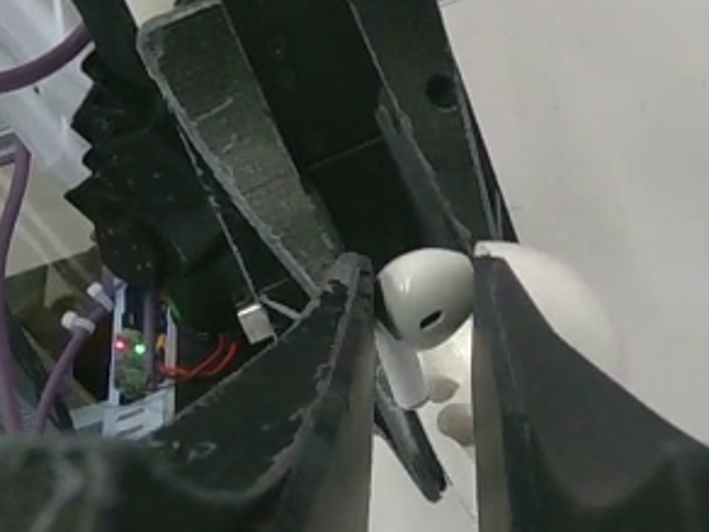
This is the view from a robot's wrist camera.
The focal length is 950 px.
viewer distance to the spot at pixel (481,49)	65 centimeters
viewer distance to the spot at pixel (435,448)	19 centimeters
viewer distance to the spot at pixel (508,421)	9 centimeters
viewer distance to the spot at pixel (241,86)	22 centimeters
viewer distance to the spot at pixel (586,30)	62 centimeters
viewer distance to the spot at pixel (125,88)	37 centimeters
